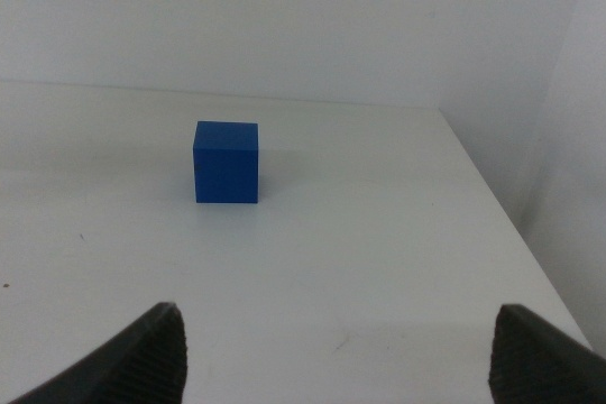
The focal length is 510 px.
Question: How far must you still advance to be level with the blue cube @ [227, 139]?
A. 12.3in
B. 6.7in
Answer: A

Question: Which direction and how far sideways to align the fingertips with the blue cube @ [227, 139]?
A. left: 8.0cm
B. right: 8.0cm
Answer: A

